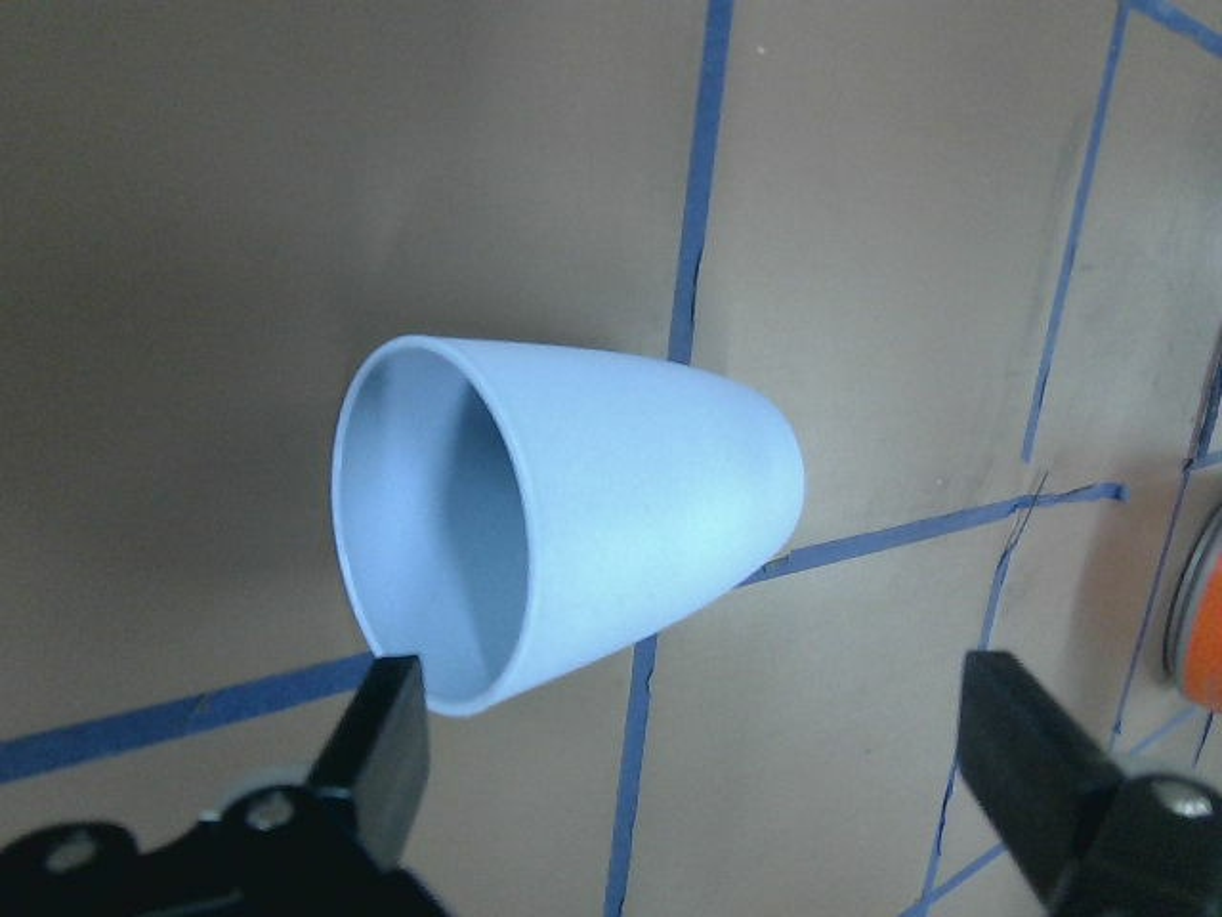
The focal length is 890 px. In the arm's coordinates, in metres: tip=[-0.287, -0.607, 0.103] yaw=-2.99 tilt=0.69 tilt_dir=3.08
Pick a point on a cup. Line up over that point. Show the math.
Cup: pixel (541, 501)
Spot straight below the gripper: (592, 608)
Error right in the image ≈ -0.010 m
Error up in the image ≈ 0.026 m
Image right, in the arm's axes = (cos(yaw), sin(yaw)) = (cos(-2.99), sin(-2.99)) = (-0.989, -0.151)
Image up, in the arm's axes = (-sin(yaw), cos(yaw)) = (0.151, -0.989)
Move = error right × image right + error up × image up = -0.010 × (-0.989, -0.151) + 0.026 × (0.151, -0.989) = (0.014, -0.024) m
Goal = tip + move = (-0.287, -0.607) + (0.014, -0.024) = (-0.273, -0.631) m
Length of the move = √(0.014² + (-0.024)²) = 0.028 m
Lined up before the move (within 0.02 m)? 0.028 ≥ 0.02, so no
